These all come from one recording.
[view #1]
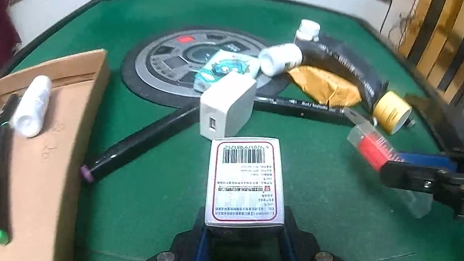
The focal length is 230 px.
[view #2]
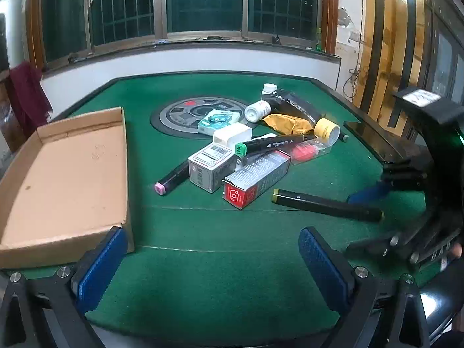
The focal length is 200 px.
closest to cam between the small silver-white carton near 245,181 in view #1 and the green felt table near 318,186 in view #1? The small silver-white carton
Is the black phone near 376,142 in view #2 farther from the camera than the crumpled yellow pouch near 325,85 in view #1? Yes
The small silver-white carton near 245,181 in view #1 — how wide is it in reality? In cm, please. 3.3 cm
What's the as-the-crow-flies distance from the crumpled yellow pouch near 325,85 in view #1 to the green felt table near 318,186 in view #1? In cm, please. 11.3 cm
